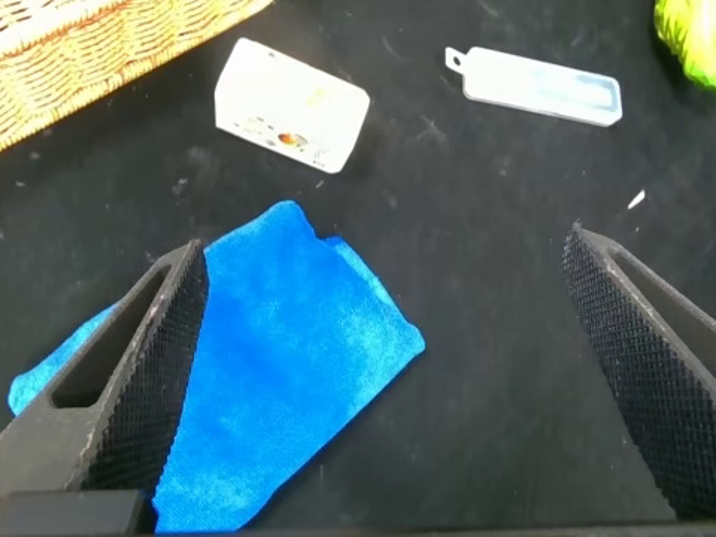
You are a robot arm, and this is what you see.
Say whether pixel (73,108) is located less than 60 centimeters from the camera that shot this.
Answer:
yes
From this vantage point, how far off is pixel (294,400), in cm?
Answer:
approx. 23.0 centimeters
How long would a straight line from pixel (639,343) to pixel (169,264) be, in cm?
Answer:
approx. 10.0 centimeters
